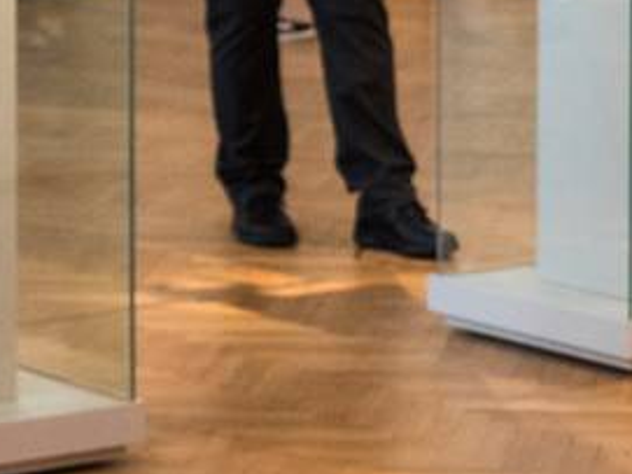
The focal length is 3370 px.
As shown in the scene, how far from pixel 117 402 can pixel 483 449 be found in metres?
0.60

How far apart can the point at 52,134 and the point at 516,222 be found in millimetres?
1400

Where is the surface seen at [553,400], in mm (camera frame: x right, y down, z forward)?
(412, 283, 5844)

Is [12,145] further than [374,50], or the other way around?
[374,50]

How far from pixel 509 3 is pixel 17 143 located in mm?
1520

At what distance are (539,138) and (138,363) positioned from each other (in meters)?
0.87

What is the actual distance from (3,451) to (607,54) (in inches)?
60.3

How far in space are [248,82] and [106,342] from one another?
2012 millimetres

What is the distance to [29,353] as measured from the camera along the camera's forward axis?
5.41 meters

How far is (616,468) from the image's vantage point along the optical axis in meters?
5.34

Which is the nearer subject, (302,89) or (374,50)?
(374,50)

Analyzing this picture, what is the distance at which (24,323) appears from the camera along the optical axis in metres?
5.39

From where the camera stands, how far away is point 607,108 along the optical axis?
620cm

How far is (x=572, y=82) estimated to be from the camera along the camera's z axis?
6.27m

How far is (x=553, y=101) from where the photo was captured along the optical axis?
6.32m

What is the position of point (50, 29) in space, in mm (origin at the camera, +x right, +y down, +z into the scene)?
(-412, -323, 5302)

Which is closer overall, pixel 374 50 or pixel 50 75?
pixel 50 75

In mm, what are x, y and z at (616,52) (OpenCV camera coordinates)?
(549, -337, 6156)

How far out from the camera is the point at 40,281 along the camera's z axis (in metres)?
5.41

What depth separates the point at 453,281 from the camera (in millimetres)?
6459

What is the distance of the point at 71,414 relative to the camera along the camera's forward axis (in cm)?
531

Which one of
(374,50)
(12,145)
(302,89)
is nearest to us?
(12,145)

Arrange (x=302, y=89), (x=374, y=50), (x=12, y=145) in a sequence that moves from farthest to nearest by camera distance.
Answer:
(x=302, y=89) → (x=374, y=50) → (x=12, y=145)
